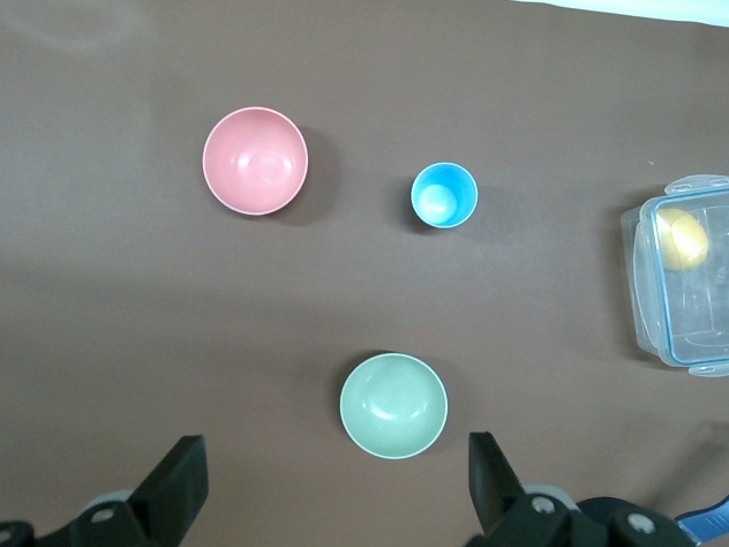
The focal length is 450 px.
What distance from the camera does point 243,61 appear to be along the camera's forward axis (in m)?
0.611

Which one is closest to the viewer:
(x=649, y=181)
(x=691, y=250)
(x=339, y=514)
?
(x=691, y=250)

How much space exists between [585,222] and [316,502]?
20.92 inches

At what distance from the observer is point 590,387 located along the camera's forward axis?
0.592 meters

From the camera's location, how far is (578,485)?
597mm

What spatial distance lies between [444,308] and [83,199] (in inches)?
20.83

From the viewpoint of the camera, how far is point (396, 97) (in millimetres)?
599

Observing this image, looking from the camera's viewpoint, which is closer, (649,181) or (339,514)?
(649,181)

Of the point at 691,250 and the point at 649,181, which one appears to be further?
the point at 649,181

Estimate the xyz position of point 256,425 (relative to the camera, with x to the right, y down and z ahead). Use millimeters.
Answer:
(-151, 212, 622)

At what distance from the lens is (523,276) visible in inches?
23.42

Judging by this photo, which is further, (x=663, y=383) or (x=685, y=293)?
(x=663, y=383)

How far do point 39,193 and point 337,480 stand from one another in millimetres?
586

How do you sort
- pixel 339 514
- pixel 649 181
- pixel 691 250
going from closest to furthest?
pixel 691 250, pixel 649 181, pixel 339 514

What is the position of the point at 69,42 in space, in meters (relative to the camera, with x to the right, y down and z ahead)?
(-0.414, -0.325, 0.627)

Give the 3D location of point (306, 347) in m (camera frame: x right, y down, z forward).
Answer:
(-0.080, 0.103, 0.616)

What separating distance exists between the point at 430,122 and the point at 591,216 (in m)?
0.247

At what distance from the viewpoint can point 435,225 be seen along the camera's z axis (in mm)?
544

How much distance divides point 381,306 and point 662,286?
0.338m

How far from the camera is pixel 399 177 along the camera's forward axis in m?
0.602

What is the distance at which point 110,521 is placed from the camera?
0.331 feet

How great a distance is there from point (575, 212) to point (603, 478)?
0.361 metres

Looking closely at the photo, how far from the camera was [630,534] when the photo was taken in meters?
0.091
